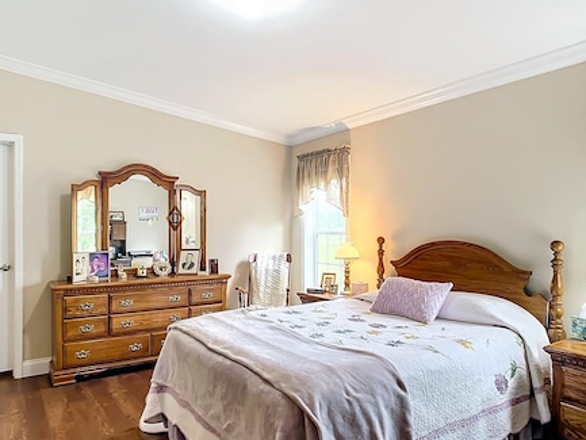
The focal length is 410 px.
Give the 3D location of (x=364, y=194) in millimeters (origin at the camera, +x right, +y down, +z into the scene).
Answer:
(755, -275, 4362)

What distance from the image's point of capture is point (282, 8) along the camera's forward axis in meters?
2.50

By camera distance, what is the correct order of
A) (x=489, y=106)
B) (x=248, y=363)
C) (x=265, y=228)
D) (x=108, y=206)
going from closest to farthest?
(x=248, y=363)
(x=489, y=106)
(x=108, y=206)
(x=265, y=228)

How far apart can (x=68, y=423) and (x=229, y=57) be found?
2.92m

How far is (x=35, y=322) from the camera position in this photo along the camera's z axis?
3.86 meters

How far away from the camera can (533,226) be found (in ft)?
9.90

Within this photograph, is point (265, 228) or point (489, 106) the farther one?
point (265, 228)

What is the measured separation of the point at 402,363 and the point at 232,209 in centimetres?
342

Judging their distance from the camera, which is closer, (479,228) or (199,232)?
(479,228)

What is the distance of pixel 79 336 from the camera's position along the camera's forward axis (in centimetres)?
368

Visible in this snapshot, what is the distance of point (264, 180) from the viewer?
5298 millimetres

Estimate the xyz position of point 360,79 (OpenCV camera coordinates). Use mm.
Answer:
(568, -1188, 3466)

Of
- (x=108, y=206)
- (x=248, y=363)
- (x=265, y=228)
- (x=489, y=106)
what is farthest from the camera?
(x=265, y=228)

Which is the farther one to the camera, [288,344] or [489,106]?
[489,106]

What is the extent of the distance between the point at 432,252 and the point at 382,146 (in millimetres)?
1234

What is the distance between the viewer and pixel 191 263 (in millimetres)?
4553

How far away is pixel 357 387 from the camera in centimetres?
174

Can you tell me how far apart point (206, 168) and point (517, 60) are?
327 centimetres

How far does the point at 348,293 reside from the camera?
4.24 meters

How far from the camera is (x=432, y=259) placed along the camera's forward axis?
11.7 ft

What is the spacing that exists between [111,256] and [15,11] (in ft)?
7.19

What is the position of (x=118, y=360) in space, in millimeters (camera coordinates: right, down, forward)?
(-1632, 1311, 3862)

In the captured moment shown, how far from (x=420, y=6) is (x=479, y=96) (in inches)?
50.3
